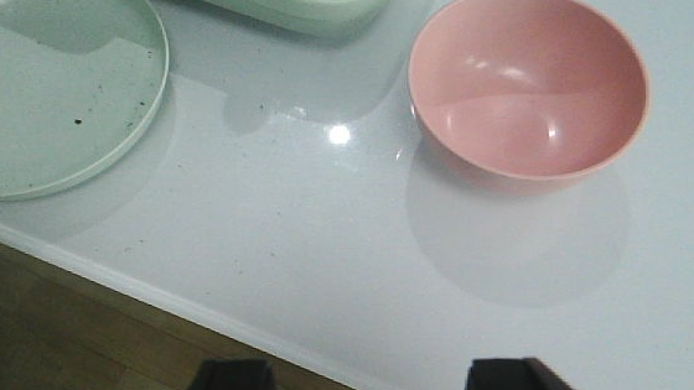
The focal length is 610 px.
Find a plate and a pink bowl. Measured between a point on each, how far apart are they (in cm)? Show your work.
Plate: at (67, 45), depth: about 41.6 cm
Pink bowl: at (529, 83), depth: about 39.1 cm
Difference across the image: about 30.7 cm
Depth difference = 41.6 - 39.1 = 2.5 cm
Distance = sqrt(difference across the image^2 + depth difference^2) = sqrt(30.7^2 + 2.5^2) = 30.8 cm
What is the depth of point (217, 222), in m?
0.368
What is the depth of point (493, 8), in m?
0.368
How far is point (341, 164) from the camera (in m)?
0.388
